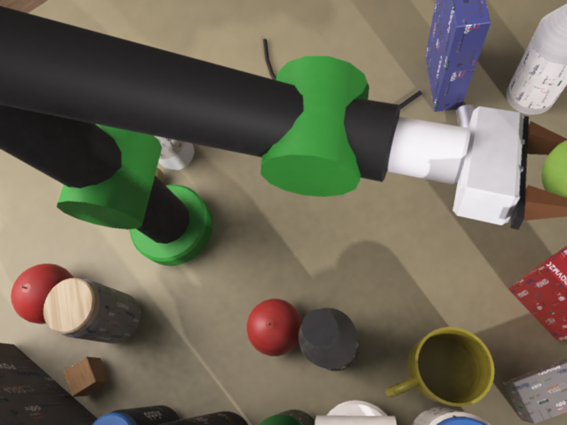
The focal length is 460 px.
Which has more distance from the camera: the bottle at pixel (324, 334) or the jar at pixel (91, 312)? The jar.
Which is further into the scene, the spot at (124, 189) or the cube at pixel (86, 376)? The cube at pixel (86, 376).
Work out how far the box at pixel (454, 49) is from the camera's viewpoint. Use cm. 55.9 cm.
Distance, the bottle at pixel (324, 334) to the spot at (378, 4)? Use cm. 61.5 cm.
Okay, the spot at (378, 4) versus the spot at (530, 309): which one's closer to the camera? The spot at (530, 309).
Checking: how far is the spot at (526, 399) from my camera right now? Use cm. 50.3 cm.
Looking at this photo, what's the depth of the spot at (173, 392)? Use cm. 60.9 cm.
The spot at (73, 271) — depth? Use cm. 69.5 cm.
